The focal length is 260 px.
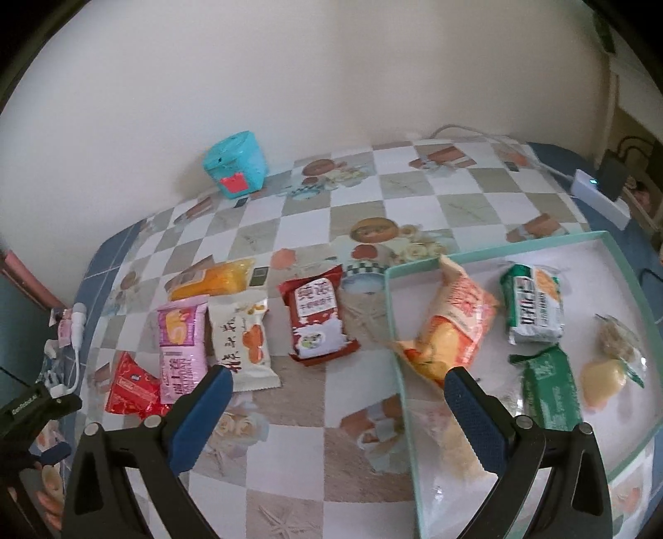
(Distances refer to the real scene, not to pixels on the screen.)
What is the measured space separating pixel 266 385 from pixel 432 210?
25.1 centimetres

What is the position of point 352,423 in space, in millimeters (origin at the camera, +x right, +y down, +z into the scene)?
(12, 97, 172)

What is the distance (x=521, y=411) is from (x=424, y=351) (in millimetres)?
100

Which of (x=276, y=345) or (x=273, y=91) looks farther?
(x=273, y=91)

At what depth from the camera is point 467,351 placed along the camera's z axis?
150 millimetres

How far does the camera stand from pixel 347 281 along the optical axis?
24.1 cm

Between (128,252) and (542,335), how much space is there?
669mm

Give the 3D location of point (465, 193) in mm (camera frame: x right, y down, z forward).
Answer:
(162, -124, 272)

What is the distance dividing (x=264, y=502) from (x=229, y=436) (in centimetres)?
6.6

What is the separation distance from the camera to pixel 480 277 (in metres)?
0.20

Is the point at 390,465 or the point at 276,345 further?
the point at 276,345

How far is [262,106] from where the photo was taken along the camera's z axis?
0.31 metres

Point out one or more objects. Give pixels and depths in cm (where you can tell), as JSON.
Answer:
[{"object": "white power strip", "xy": [598, 197]}, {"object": "yellow packet", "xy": [211, 282], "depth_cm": 22.6}, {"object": "orange packet", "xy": [451, 327], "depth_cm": 15.3}, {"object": "dark green packet", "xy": [546, 385], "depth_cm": 12.2}, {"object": "pale green tray", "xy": [397, 331]}, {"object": "white packet", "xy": [245, 344], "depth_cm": 19.6}]

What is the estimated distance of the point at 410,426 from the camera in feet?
0.45

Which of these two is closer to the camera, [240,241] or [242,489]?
[242,489]

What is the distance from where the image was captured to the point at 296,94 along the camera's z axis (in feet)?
0.99

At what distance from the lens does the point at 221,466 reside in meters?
0.17

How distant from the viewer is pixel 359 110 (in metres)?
0.33
